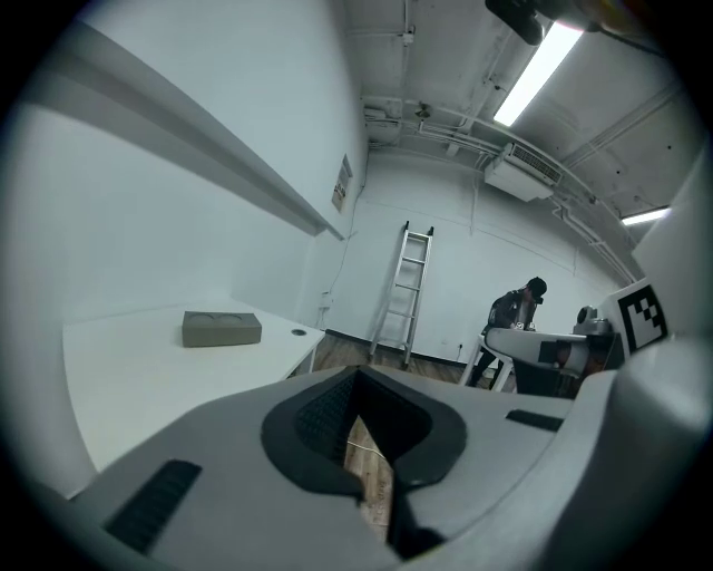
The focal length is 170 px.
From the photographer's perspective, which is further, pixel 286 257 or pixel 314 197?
pixel 286 257

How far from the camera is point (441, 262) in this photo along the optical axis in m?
2.246

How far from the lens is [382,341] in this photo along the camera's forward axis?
2.427 metres

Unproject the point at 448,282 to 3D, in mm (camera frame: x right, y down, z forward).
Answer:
(1339, -28, 2246)

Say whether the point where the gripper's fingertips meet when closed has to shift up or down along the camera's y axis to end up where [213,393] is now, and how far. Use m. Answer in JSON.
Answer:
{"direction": "down", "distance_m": 0.180}

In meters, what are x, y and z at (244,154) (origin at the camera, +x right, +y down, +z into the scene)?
(-0.498, -0.586, 0.561)

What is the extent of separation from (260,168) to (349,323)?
2.178m

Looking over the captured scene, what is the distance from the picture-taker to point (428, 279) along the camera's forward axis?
2285mm

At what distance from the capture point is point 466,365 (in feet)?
7.411

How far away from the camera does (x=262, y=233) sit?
0.986 metres

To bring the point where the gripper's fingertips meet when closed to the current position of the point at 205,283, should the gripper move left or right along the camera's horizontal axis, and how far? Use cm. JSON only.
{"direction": "left", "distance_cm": 73.4}

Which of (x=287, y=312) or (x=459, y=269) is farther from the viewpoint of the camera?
(x=459, y=269)

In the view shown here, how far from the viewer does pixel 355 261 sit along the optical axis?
2.414 metres

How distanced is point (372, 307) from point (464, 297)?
53.91 inches

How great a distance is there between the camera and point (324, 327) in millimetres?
2439

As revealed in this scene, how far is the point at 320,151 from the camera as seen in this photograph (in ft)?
3.405

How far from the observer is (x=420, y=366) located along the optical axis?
211.5 cm

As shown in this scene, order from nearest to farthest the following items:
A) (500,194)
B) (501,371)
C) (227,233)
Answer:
(227,233)
(501,371)
(500,194)

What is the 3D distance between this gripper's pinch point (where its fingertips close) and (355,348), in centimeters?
234.7

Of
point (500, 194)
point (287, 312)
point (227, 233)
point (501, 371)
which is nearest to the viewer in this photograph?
point (227, 233)

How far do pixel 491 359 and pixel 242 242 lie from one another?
2679mm

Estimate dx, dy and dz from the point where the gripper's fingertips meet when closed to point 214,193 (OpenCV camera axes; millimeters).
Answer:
(-646, -466, 463)

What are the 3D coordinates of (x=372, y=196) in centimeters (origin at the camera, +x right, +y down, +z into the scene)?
(25.5, -131.3, 233.6)

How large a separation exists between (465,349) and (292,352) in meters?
2.713

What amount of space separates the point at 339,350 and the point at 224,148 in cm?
220.7

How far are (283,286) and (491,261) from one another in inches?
111.39

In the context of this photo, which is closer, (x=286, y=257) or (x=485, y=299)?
(x=286, y=257)
